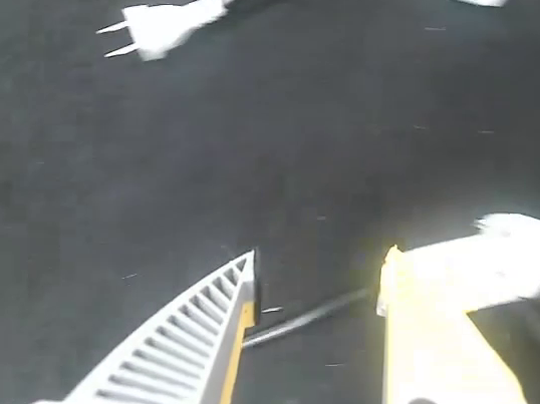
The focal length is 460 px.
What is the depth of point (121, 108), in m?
0.231
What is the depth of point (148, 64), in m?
0.236
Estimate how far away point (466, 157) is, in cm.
23.3
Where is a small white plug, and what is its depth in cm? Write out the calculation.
Pixel: (162, 27)
Edge pixels: (159, 5), (165, 56)
Size in the image = sqrt((165 - 159)^2 + (56 - 5)^2) = 51 px
Actual size ≈ 2.9 cm
Distance = focal length * actual size / size in the image = 460 * 2.9 / 51 = 26.2 cm
